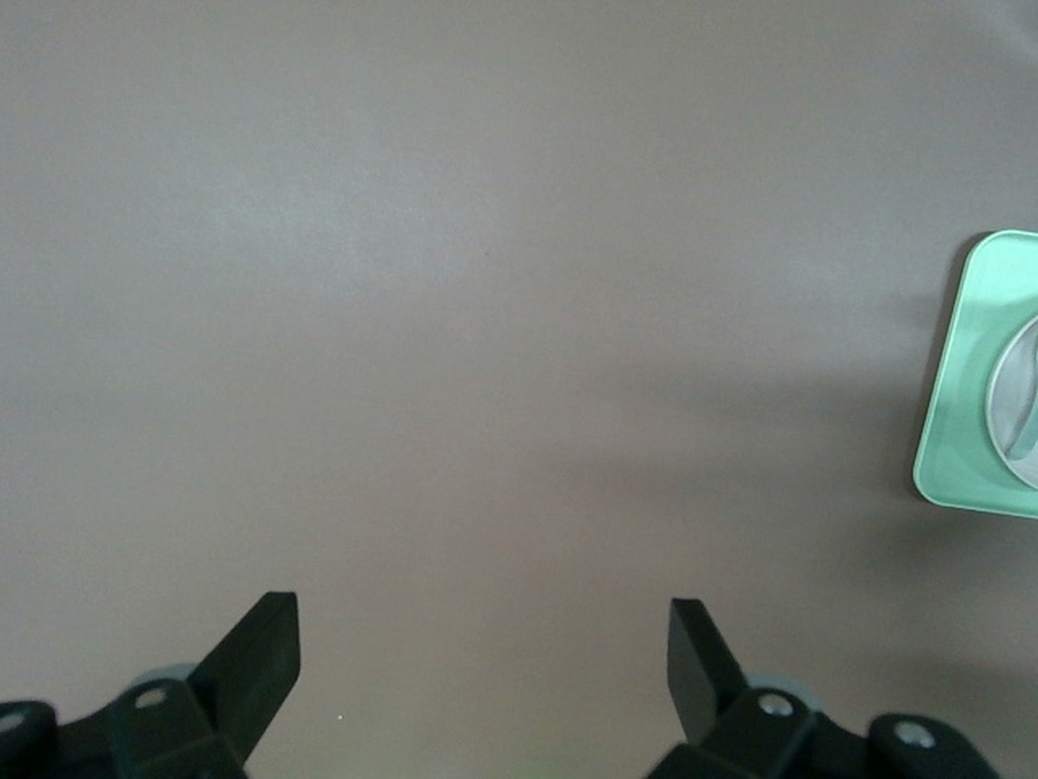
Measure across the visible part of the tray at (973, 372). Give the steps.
Actual size ≈ 25.6 cm
Opposite edges: (974, 245), (974, 510)
Size in pixels = 510 - 245 = 265 px
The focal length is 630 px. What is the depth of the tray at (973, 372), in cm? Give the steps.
Depth = focal length * actual size / size in pixels = 630 * 25.6 / 265 = 60.9 cm
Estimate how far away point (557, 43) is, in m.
0.56
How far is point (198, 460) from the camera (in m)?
0.62
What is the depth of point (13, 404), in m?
0.61
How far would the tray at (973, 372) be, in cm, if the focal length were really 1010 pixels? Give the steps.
Depth = focal length * actual size / size in pixels = 1010 * 25.6 / 265 = 97.6 cm
